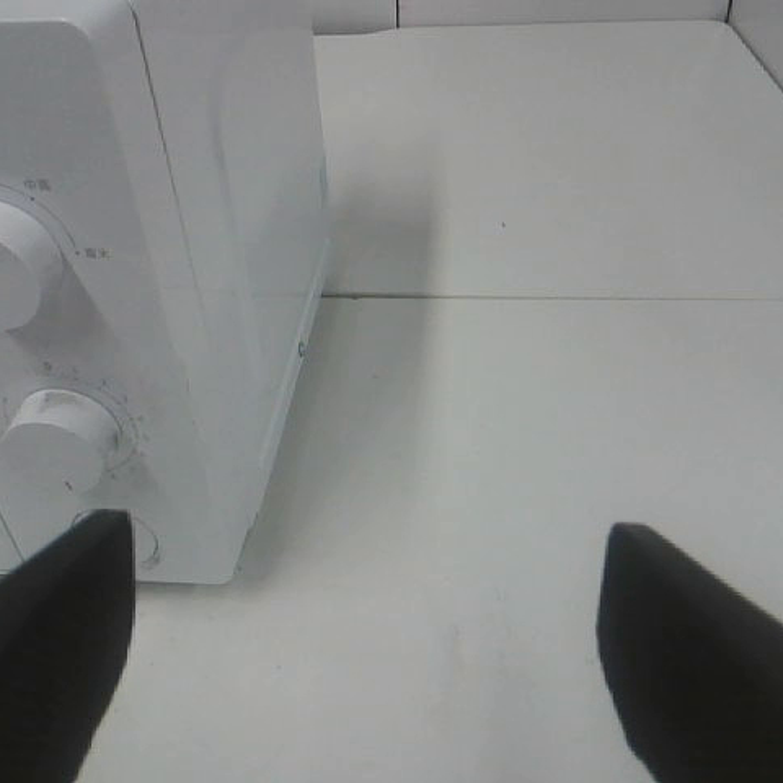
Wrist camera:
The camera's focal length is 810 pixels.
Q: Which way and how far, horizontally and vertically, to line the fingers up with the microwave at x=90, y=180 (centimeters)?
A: 8.5 centimetres left and 4.2 centimetres up
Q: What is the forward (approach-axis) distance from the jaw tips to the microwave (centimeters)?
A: 15.2 centimetres
